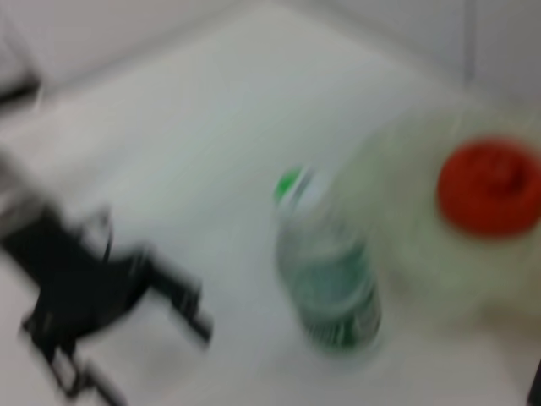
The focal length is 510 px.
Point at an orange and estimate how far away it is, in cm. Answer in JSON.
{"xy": [491, 185], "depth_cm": 39.8}
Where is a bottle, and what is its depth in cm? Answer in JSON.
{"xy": [330, 288], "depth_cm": 31.3}
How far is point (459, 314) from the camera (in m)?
0.386
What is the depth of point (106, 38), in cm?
76.4
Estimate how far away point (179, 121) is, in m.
0.639
